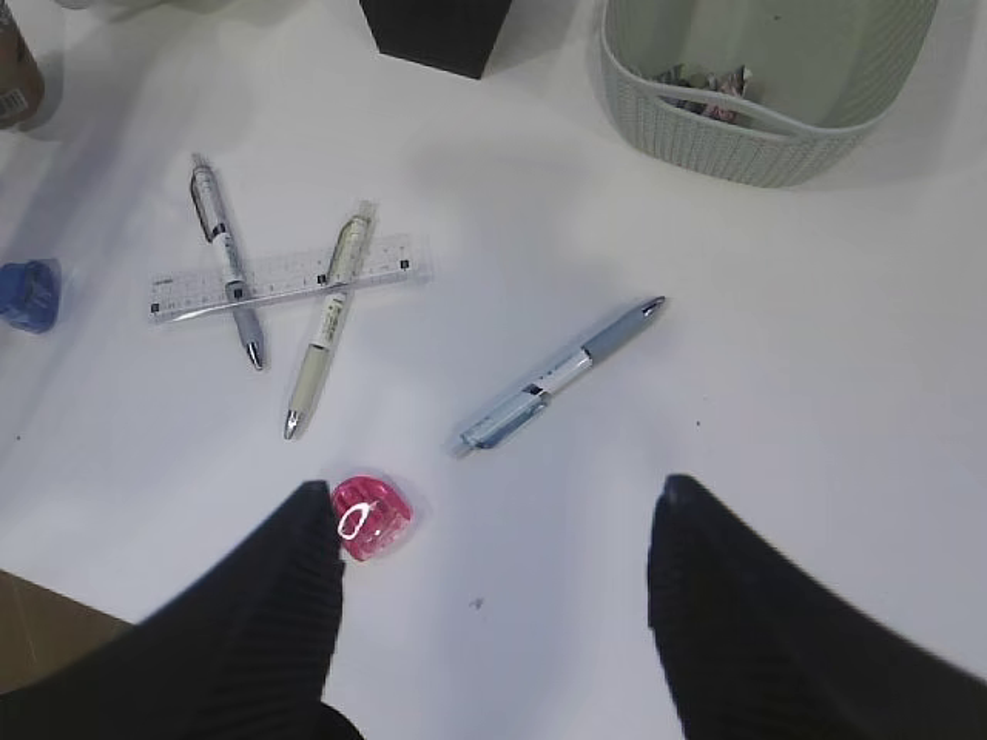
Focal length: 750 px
### Compared with panning right, does panning the camera left carry more or less chance of the basket at pixel (830, 62) blocking the middle of the view?
Less

### If I push the basket at pixel (830, 62) from its left side, will it move away from the centre or toward the centre of the photo?
Away from the centre

### Copying the photo's arrangement of the blue-grey pen at pixel (526, 404) and the ruler at pixel (193, 293) onto a shelf, which side would the ruler at pixel (193, 293) occupy, right or left?
Left

### Is it wrong to say that the blue-grey pen at pixel (526, 404) sits right of the ruler at pixel (193, 293) from the camera's point of view?
No

